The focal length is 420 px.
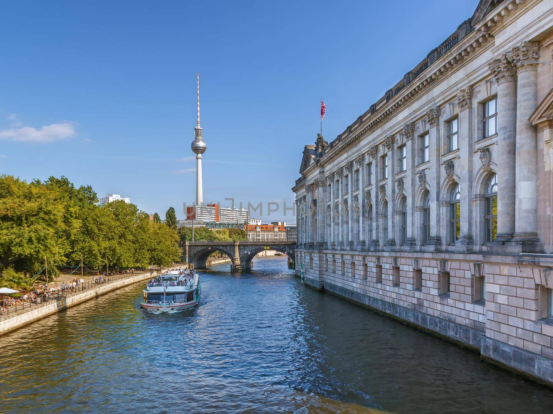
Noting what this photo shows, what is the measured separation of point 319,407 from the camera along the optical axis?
66.2ft

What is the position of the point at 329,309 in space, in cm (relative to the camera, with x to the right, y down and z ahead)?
(594, 1156, 4706)

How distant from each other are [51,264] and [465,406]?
50.8 m

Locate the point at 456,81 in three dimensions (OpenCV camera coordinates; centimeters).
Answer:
(1328, -927, 3093)

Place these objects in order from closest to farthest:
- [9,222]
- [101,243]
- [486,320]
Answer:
1. [486,320]
2. [9,222]
3. [101,243]

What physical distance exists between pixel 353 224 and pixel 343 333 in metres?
22.5

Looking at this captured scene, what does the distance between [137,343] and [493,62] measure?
105 ft

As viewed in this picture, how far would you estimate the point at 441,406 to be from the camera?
19.4m

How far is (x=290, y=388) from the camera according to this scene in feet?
75.4

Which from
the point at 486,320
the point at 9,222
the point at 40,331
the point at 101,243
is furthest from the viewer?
the point at 101,243

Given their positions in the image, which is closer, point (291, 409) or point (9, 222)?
point (291, 409)

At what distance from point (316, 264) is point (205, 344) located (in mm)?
37719

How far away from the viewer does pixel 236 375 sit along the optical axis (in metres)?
25.5

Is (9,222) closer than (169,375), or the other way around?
(169,375)

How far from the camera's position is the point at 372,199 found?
158ft

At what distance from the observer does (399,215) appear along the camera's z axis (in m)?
41.4

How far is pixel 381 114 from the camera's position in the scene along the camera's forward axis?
1735 inches

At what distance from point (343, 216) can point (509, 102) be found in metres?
36.2

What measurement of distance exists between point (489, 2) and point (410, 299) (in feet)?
75.7

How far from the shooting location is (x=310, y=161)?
79.5m

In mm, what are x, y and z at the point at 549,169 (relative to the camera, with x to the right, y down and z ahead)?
(13801, -1882, 21309)

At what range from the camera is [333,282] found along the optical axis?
2379 inches
